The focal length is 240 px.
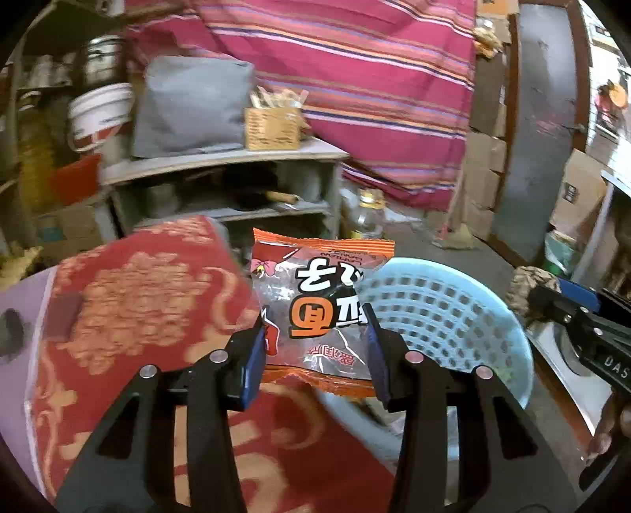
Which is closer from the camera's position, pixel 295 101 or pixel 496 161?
pixel 295 101

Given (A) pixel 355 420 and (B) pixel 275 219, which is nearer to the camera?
(A) pixel 355 420

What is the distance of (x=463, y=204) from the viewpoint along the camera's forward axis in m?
1.359

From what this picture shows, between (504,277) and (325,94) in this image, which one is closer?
(325,94)

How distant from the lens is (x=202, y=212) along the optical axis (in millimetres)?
769

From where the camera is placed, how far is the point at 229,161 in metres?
0.625

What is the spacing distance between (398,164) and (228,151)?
86.9 centimetres

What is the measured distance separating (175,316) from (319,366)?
0.663ft

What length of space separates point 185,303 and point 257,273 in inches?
7.09

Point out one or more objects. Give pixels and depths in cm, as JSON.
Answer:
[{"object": "red patterned tablecloth", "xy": [130, 315], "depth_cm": 22.1}, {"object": "light blue perforated basket", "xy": [445, 311], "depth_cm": 31.2}]

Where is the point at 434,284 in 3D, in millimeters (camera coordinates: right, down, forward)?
(166, 46, 309)

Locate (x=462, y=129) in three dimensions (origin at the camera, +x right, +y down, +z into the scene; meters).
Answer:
(0.900, -0.749, 1.160)

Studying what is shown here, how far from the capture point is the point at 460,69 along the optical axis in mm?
912

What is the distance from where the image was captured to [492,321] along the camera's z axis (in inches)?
9.70

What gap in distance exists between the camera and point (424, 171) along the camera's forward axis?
1.238 m

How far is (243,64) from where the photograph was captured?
563mm

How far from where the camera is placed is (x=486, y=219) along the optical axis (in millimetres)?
1335

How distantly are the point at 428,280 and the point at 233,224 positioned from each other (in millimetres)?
846
